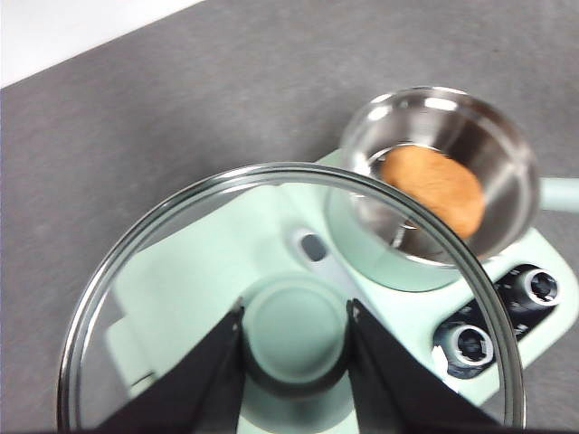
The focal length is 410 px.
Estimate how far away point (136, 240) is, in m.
0.157
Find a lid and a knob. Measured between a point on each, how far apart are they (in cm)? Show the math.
Lid: at (244, 237), depth ≈ 34.5 cm
Knob: at (467, 345), depth ≈ 33.1 cm
Gap in the image plane ≈ 20.0 cm
Depth gap = 34.5 - 33.1 = 1.4 cm
Distance = √(gap in the image plane² + depth gap²) = √(20.0² + 1.4²) = 20.0 cm
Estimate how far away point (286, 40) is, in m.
0.544
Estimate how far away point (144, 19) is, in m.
0.539
